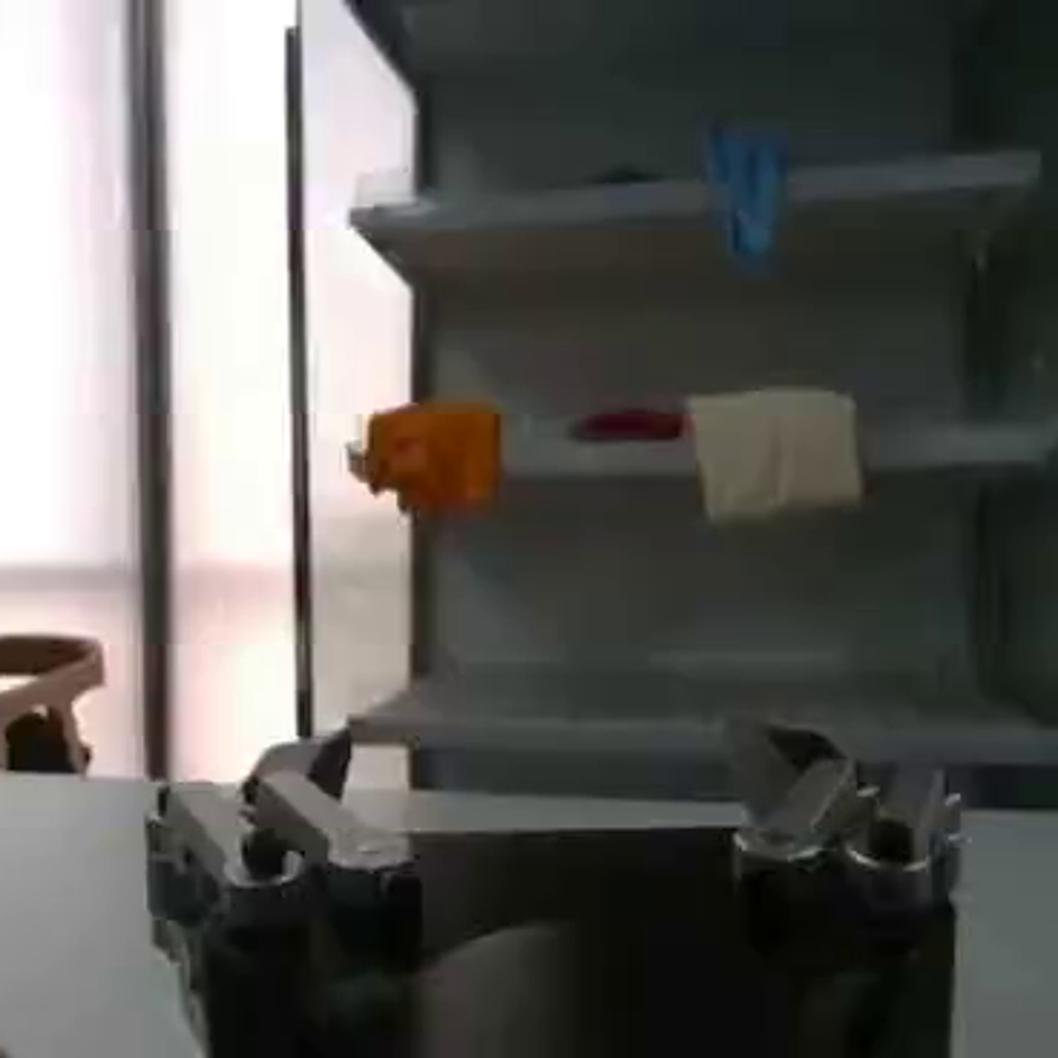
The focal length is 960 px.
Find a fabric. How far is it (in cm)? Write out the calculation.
Position in the image: (771, 435)
Opposite edges: (698, 462), (855, 439)
Apparent size = √((855 − 698)² + (462 − 439)²) = 159 px
Physical size ≈ 19.1 cm
Depth = focal length × physical size / apparent size = 960 × 19.1 / 159 = 115.3 cm
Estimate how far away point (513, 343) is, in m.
1.658
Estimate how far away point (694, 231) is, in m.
1.322
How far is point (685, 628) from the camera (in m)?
1.580
